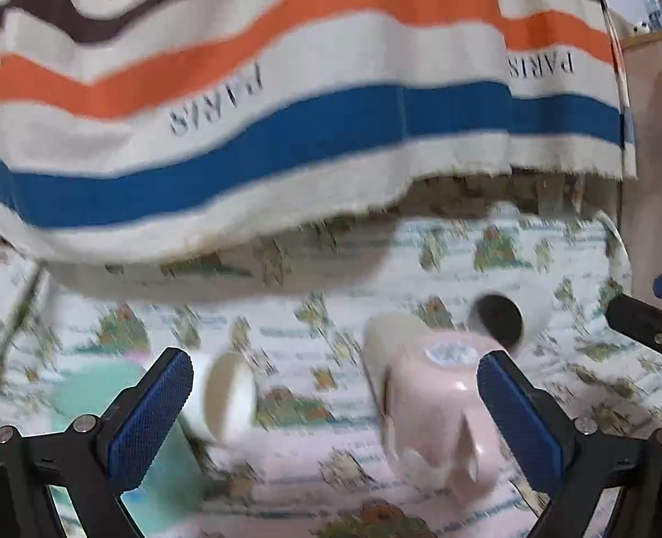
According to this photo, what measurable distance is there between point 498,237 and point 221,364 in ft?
1.24

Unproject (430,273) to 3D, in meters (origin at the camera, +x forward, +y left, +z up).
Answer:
(0.416, -0.126, -0.007)

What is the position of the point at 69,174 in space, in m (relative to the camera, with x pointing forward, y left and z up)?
(0.272, 0.280, 0.097)

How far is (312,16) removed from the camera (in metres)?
0.26

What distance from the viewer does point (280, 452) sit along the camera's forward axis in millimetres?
232

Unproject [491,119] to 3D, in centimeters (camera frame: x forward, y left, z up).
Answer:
(32.5, -18.1, 16.6)

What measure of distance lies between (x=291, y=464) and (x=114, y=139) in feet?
1.21

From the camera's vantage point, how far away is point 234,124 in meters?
0.29

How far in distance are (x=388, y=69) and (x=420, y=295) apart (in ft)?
0.88

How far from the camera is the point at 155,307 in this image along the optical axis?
36.7cm

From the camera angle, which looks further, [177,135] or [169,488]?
[177,135]

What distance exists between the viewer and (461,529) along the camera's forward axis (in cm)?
14.9

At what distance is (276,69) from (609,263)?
0.62 m

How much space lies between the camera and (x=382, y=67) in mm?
272

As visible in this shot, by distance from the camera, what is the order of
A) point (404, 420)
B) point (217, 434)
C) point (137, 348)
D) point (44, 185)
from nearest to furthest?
point (404, 420)
point (217, 434)
point (44, 185)
point (137, 348)

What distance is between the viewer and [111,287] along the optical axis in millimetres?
353

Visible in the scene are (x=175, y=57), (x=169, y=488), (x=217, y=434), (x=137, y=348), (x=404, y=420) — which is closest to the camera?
(x=169, y=488)

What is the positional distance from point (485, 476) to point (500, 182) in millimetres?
562

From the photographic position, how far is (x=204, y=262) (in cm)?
37.4

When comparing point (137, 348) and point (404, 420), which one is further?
point (137, 348)

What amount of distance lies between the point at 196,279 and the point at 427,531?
13.41 inches

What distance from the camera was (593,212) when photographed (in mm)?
472

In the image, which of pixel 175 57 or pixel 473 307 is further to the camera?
pixel 473 307
